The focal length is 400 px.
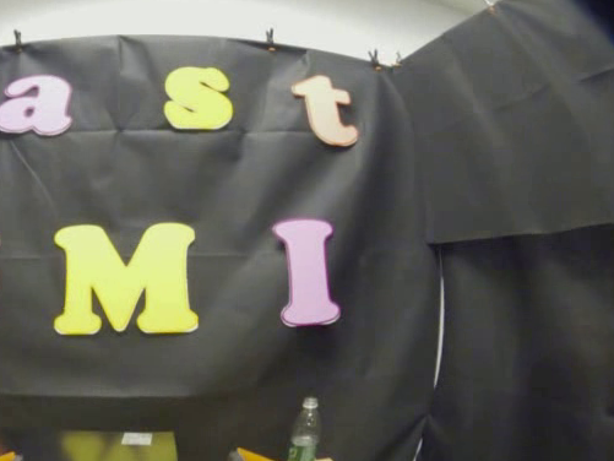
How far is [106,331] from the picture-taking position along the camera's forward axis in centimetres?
81.7

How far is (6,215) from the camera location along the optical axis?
2.512 feet

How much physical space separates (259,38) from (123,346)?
130.7 cm

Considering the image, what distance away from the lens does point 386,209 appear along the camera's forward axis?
127.0 cm

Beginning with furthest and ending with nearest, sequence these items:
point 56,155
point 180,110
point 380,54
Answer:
1. point 380,54
2. point 180,110
3. point 56,155

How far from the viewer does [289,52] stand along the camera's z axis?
1.38 meters

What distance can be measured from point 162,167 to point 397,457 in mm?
1225

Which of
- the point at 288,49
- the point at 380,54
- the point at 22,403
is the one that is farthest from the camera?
the point at 380,54

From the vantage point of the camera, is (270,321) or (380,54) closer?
(270,321)

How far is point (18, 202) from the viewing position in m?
0.79

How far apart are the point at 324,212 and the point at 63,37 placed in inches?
41.84

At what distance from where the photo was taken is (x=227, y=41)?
1.25 metres

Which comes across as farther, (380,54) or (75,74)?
(380,54)

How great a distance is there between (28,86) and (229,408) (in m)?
1.18

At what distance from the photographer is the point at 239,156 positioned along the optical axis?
44.04 inches

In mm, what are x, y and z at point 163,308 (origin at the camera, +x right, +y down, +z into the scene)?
(-344, 214, 895)

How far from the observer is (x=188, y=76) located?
1.15 meters

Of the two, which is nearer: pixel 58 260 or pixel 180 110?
pixel 58 260

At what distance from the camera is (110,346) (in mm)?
811

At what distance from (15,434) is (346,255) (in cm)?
95.7

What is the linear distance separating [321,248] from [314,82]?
684mm

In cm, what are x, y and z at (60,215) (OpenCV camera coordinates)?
(-59.2, -6.2, 84.1)

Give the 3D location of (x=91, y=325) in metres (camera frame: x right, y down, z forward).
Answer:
(-0.501, 0.251, 0.805)
